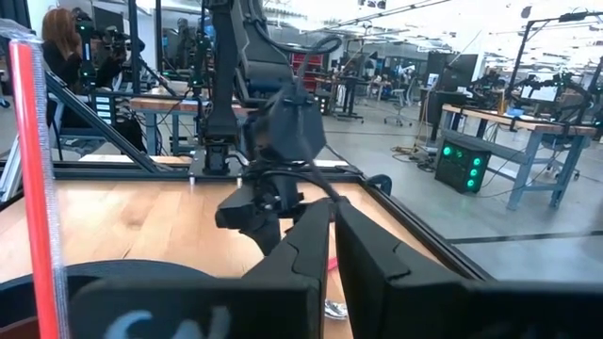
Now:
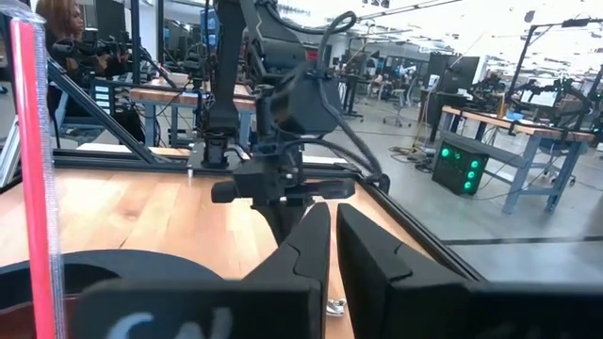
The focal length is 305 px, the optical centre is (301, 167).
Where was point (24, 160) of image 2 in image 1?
[26, 175]
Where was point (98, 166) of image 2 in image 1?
[100, 176]
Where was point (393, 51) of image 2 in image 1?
[391, 51]
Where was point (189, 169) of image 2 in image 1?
[191, 176]
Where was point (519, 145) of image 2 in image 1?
[521, 141]
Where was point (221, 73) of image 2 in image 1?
[218, 84]
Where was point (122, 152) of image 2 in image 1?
[123, 162]
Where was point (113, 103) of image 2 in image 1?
[114, 113]
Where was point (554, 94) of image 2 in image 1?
[554, 89]
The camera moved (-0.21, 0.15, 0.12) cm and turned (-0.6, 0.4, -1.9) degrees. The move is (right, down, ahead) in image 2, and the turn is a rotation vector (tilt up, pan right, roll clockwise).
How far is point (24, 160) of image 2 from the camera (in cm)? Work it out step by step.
In image 1: (26, 175)
Lens distortion: small
Without the rotation = (26, 175) rotated by (0.6, -0.4, 1.9) degrees = (22, 163)
Shift in y = 163 - 160 = 3 px, too small to triangulate
Estimated depth ~ 10.0 cm
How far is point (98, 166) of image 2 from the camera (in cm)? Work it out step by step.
In image 1: (100, 176)
Lens distortion: small
Without the rotation = (100, 176) rotated by (0.6, -0.4, 1.9) degrees = (97, 166)
Shift in x = 97 - 98 = -1 px, too small to triangulate
Estimated depth ~ 67.4 cm
